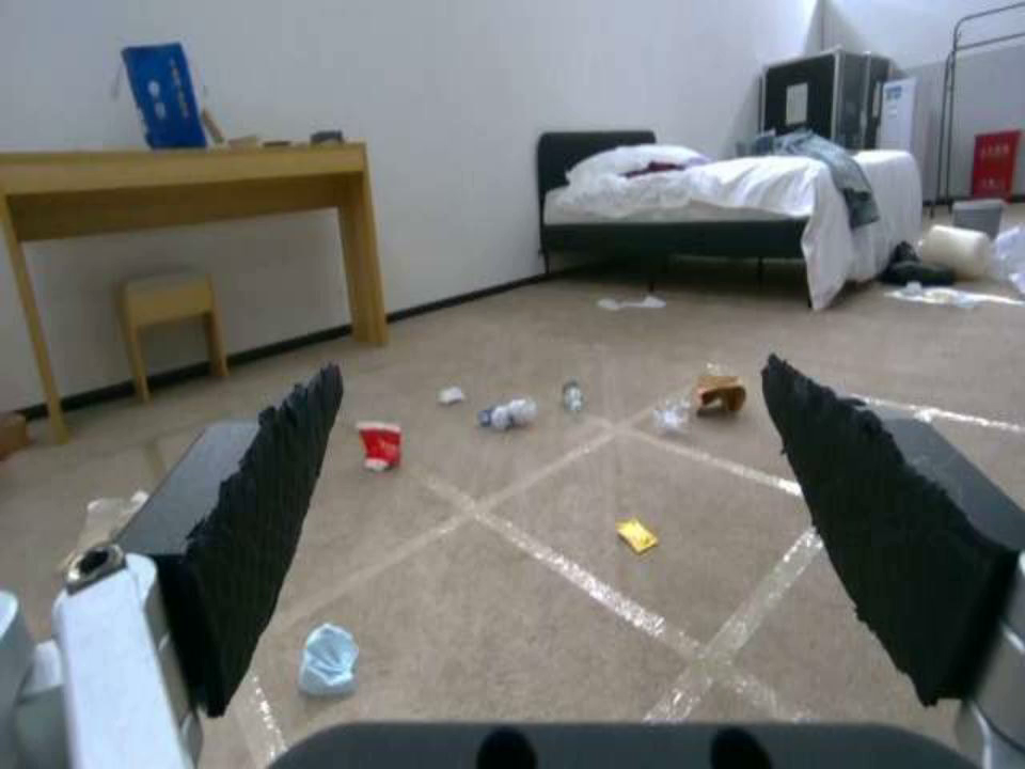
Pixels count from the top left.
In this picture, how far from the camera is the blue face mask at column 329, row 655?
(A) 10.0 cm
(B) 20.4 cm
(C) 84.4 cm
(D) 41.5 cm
C
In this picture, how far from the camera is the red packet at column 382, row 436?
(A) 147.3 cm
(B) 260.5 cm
A
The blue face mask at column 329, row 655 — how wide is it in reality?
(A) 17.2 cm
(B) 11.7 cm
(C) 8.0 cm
C
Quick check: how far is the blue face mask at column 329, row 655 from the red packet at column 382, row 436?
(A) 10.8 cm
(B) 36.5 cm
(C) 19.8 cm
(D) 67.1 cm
D
